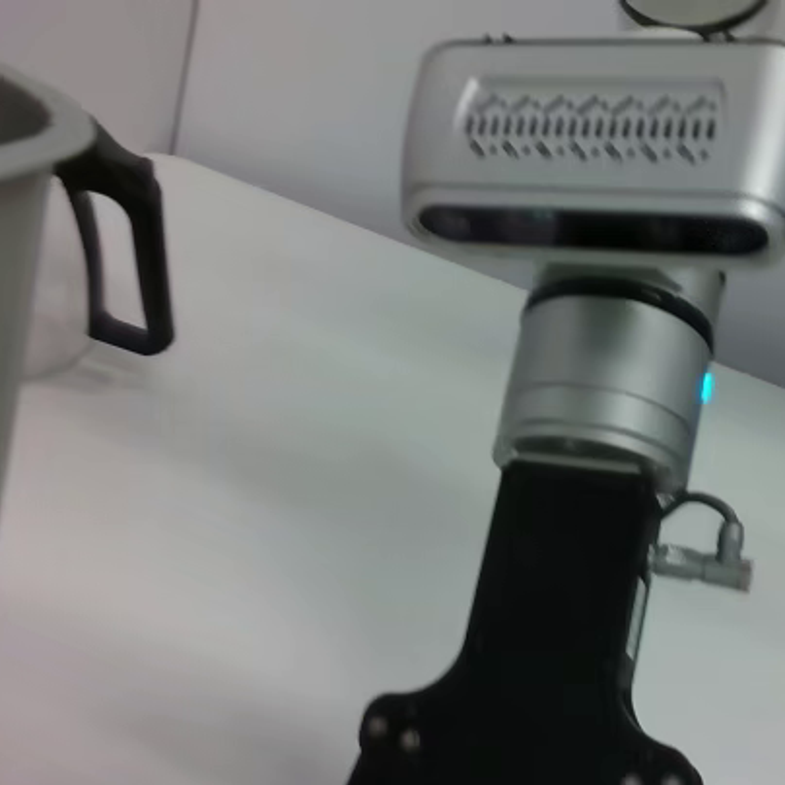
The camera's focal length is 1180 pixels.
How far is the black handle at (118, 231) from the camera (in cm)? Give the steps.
Actual size ≈ 10.7 cm
Edge pixels: (97, 123), (142, 353)
Size in pixels = sqrt((142 - 97)^2 + (353 - 123)^2) = 234 px
Depth = focal length * actual size / size in pixels = 1180 * 10.7 / 234 = 54.0 cm
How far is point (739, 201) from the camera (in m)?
0.24
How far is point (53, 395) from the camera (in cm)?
55.0
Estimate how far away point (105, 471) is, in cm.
51.1
